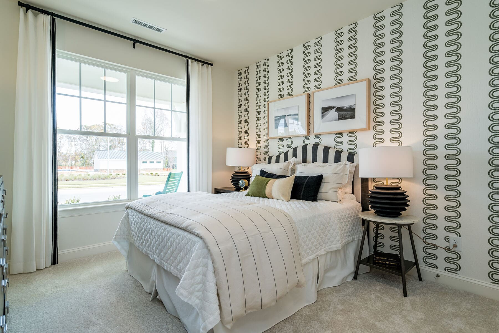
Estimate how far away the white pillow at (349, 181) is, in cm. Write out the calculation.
Edge pixels: (350, 162), (345, 193)
Physical size ≈ 33.6 cm
Size in pixels = √((350 − 345)² + (193 − 162)²) = 31 px
Focal length ≈ 250 px
Depth = focal length × physical size / size in pixels = 250 × 33.6 / 31 = 271.0 cm
